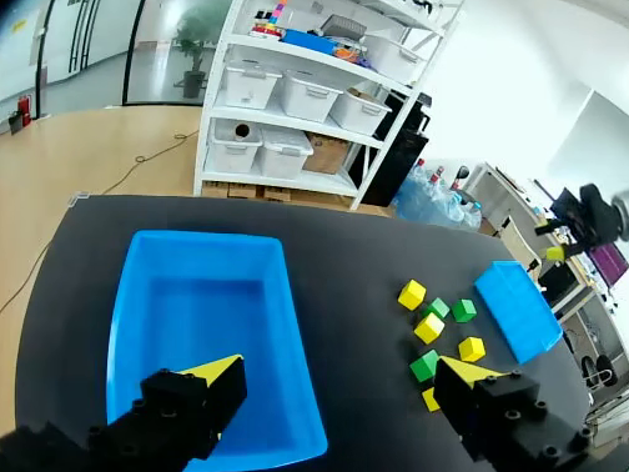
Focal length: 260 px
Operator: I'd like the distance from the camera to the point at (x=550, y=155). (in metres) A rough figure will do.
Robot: About 2.49 metres from the camera.
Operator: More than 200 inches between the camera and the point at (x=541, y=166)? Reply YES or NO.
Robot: NO
